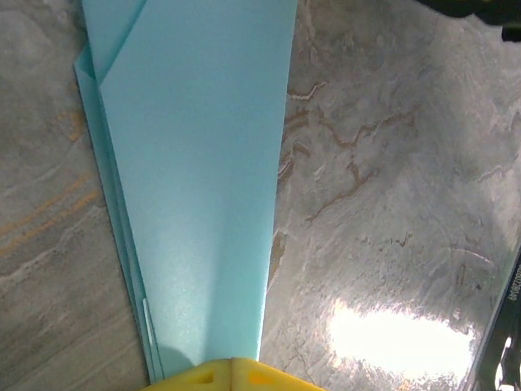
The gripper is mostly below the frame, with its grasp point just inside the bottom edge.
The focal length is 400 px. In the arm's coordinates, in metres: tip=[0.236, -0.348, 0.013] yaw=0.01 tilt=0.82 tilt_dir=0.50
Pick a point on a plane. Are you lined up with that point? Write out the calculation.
Plane: pixel (198, 172)
Where the gripper would land, going straight down: (216, 376)
Error right in the image ≈ -0.008 m
Error up in the image ≈ 0.049 m
Image right, in the arm's axes = (cos(yaw), sin(yaw)) = (cos(0.01), sin(0.01)) = (1.000, 0.010)
Image up, in the arm's axes = (-sin(yaw), cos(yaw)) = (-0.010, 1.000)
Move = error right × image right + error up × image up = -0.008 × (1.000, 0.010) + 0.049 × (-0.010, 1.000) = (-0.008, 0.049) m
Target = tip + move = (0.236, -0.348) + (-0.008, 0.049) = (0.228, -0.299) m
Distance to move = √((-0.008)² + 0.049²) = 0.050 m
Lined up (within 0.02 m)? 0.050 ≥ 0.02, so no
